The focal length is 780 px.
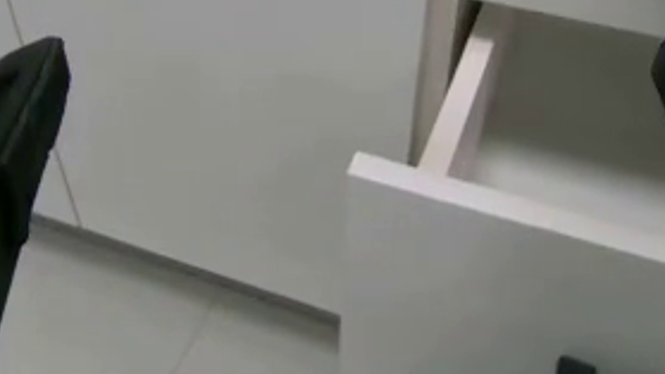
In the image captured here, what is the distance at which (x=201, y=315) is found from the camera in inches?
35.38

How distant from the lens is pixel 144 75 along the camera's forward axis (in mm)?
658

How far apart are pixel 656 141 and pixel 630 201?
0.075m

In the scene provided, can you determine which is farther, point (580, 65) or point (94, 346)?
point (94, 346)

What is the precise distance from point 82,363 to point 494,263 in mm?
601

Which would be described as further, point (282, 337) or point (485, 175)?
point (282, 337)

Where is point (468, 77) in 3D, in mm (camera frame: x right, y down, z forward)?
(88, -72, 508)

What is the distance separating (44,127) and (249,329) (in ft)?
2.579

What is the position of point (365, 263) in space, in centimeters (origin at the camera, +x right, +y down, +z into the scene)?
(1.8, 4.2, 44.9)

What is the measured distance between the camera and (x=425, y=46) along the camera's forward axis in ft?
1.796

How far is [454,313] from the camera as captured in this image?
1.485 feet

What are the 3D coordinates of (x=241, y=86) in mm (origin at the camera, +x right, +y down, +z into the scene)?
(-74, -82, 629)

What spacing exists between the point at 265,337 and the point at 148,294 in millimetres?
148

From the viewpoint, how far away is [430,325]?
46.8 centimetres

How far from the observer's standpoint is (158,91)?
666 millimetres

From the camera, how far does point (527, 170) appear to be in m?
0.626

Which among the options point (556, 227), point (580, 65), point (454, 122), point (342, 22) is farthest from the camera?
point (580, 65)

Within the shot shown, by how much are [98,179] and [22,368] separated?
9.50 inches

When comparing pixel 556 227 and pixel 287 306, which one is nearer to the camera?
pixel 556 227

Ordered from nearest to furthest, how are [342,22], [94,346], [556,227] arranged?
[556,227]
[342,22]
[94,346]

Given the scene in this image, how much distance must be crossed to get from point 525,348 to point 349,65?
24.1 centimetres

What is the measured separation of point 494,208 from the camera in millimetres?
386

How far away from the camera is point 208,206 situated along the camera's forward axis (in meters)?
0.755
